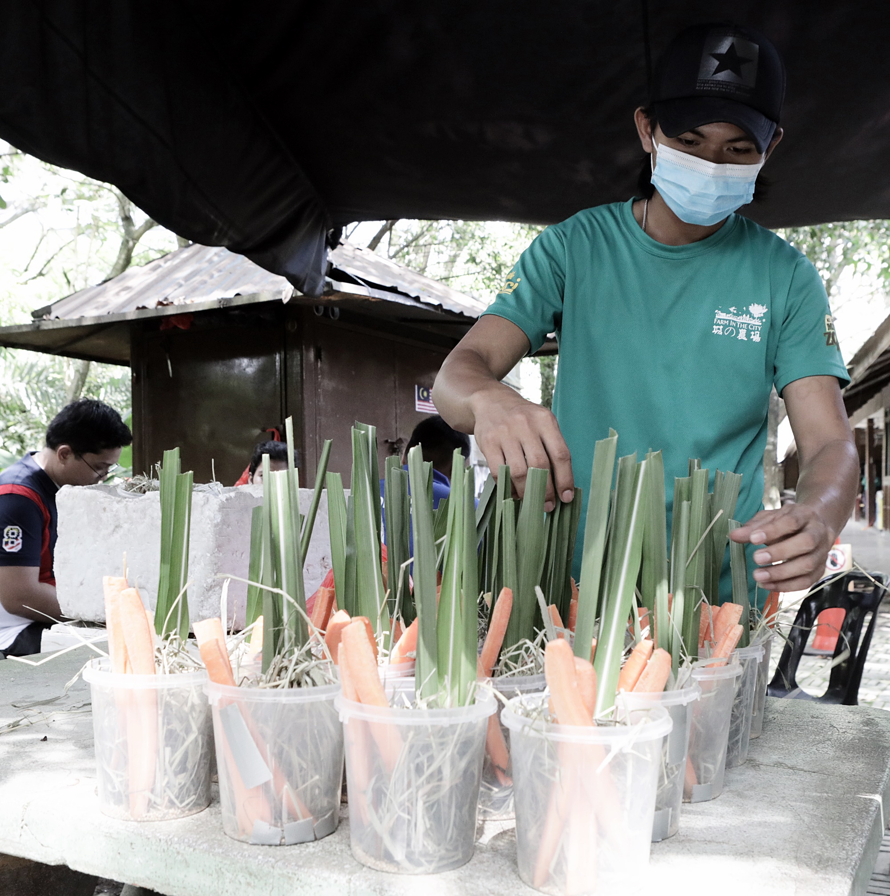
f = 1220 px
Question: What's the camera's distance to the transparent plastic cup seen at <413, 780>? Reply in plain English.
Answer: I'd estimate 3.4 feet.

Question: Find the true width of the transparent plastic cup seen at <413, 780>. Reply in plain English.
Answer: Probably around 0.4 feet.

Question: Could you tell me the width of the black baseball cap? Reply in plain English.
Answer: The black baseball cap: about 0.5 feet.

